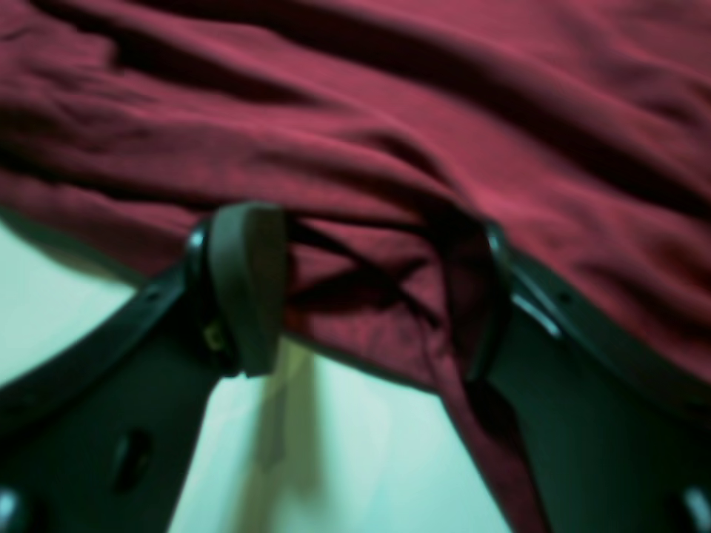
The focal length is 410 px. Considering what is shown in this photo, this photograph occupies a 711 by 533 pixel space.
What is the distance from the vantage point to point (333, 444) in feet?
0.392

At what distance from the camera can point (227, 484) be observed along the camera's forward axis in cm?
11.8

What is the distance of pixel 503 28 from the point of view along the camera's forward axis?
16.0 centimetres

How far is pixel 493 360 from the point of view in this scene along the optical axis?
8.9 centimetres

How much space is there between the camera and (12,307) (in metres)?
0.138

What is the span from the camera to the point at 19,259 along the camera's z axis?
0.142 meters

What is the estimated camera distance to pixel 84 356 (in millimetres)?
62

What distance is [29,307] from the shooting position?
138 mm

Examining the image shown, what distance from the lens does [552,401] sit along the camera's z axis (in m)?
0.072
